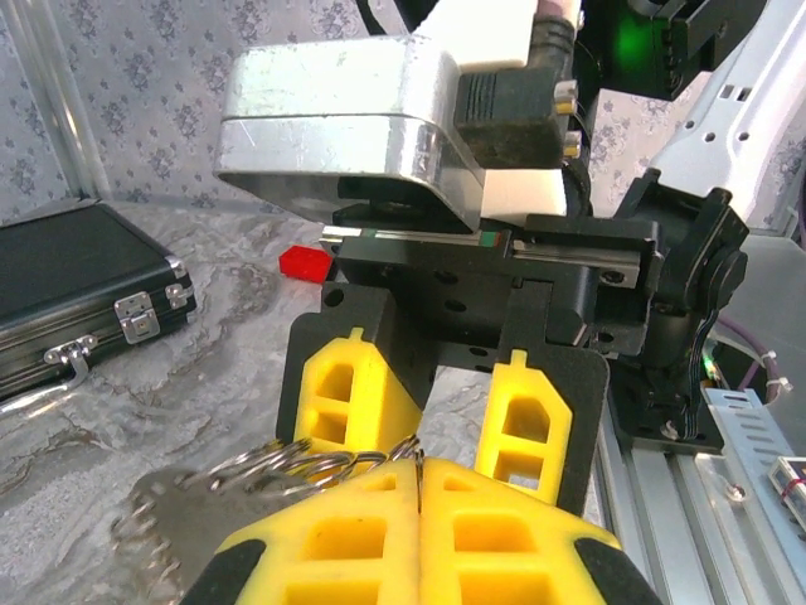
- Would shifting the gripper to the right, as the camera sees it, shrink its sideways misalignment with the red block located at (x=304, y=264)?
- no
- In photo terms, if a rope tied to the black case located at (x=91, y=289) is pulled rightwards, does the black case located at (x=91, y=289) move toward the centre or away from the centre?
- toward the centre
